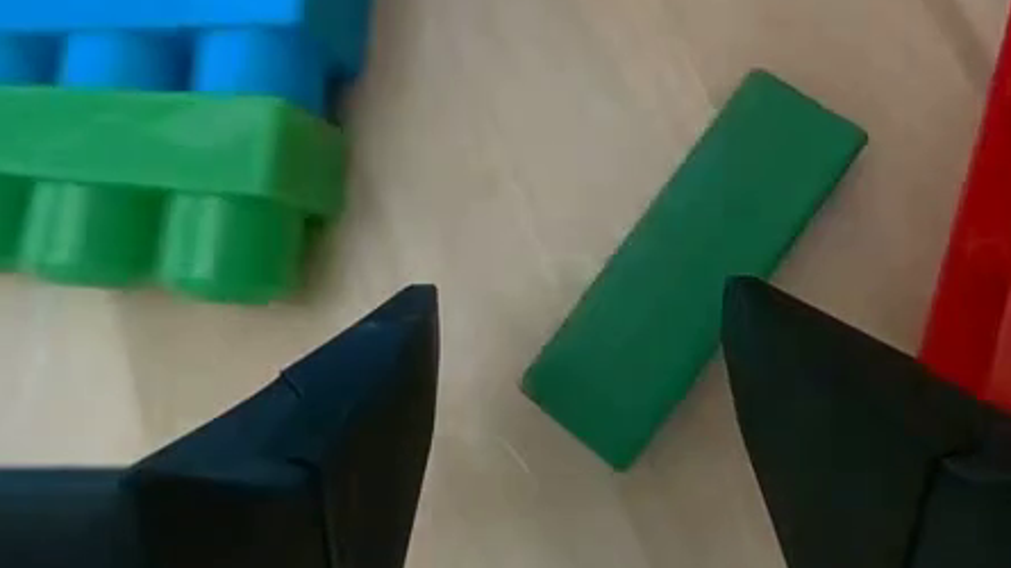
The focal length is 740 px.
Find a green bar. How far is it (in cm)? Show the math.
Position in the image: (612, 373)
Edge pixels: (572, 429), (813, 102)
Span in pixels = sqrt((813 - 572)**2 + (429 - 102)**2) = 406 px
True span ~ 7.4 cm
Depth = focal length * true span / span in pixels = 740 * 7.4 / 406 = 13.5 cm
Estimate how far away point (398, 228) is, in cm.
16.1
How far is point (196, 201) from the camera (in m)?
0.138
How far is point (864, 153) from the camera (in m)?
0.146
